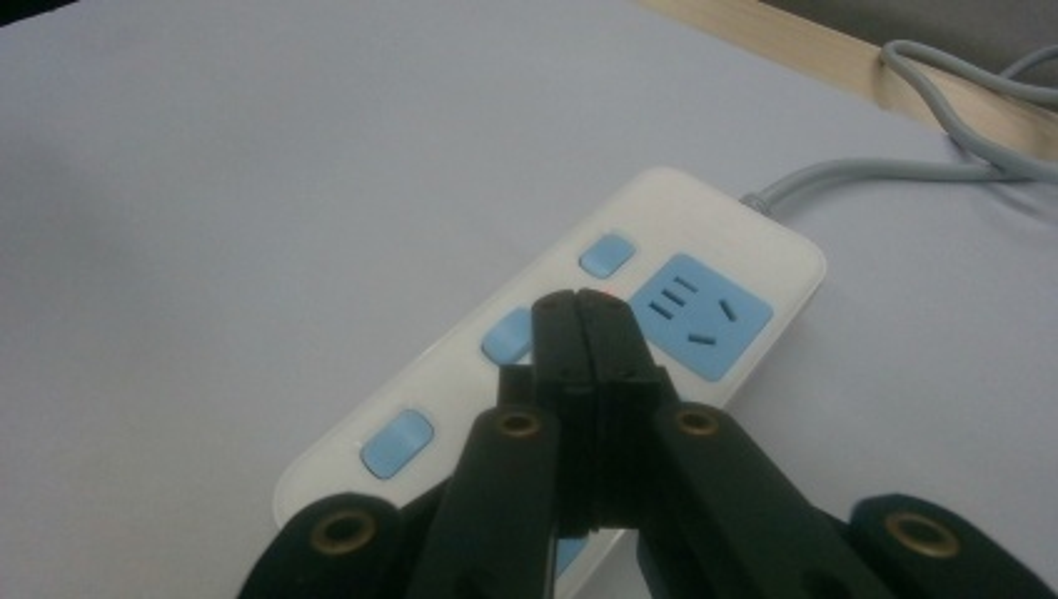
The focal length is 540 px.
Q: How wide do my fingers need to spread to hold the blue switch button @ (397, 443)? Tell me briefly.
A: My estimate is 1.0 cm.
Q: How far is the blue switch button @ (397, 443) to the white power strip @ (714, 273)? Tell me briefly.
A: About 10.5 cm, straight-line.
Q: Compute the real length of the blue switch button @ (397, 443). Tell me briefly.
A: I'd say 1.8 cm.
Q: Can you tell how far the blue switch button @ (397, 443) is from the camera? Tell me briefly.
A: The camera is 13.5 cm from the blue switch button @ (397, 443).
